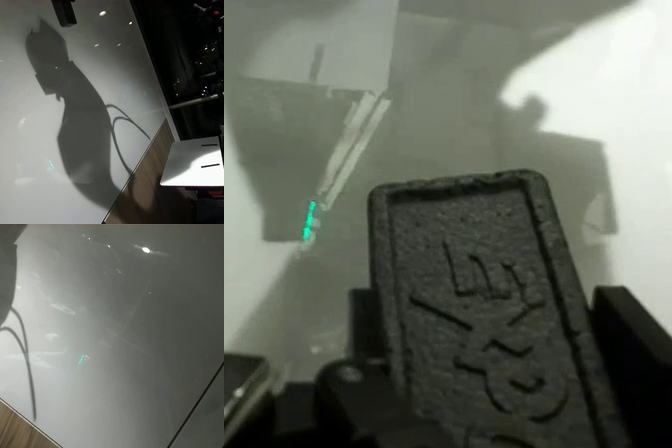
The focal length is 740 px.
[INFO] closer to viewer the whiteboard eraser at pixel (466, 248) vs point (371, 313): point (371, 313)
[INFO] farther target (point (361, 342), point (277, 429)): point (361, 342)
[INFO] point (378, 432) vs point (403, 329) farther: point (403, 329)
